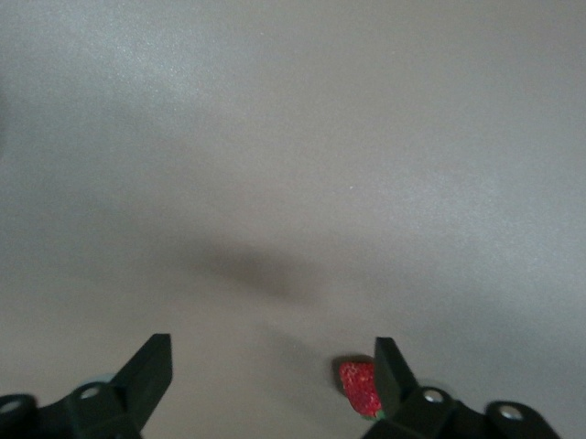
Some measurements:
how should u move the fingers to reach the brown table cover at [293, 137] (side, height, depth)
To get to the brown table cover at [293, 137]: 0.9 cm right, 10.8 cm up and 5.0 cm forward.
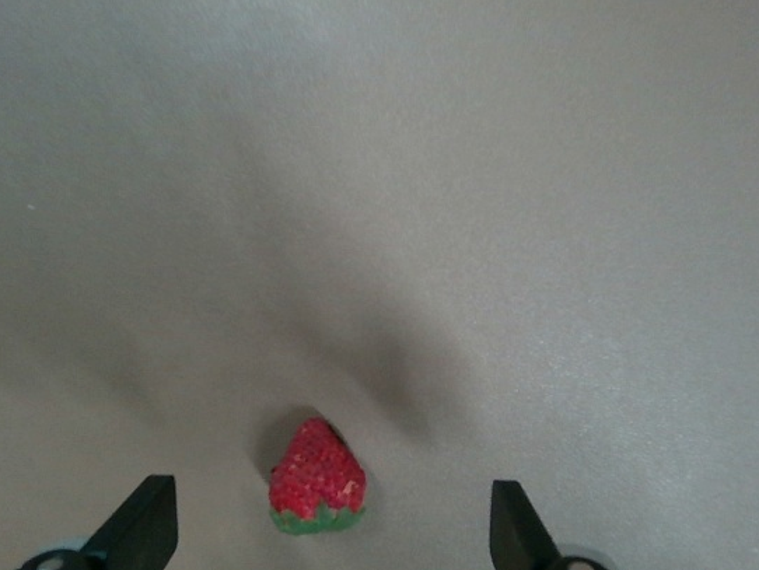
how should u move the fingers to reach the strawberry (side, height, depth)
To get to the strawberry: 0.5 cm left, 0.7 cm up and 0.8 cm forward.
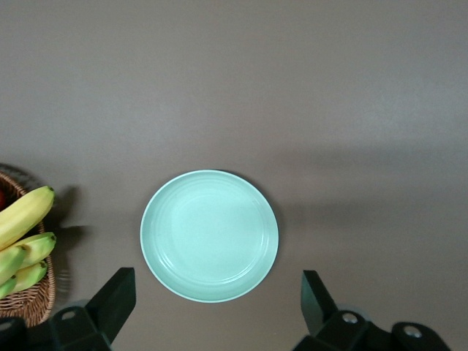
how should u move the fingers to reach the brown wicker basket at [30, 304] (side, height, depth)
To get to the brown wicker basket: 31.4 cm left, 16.0 cm down and 26.5 cm forward.
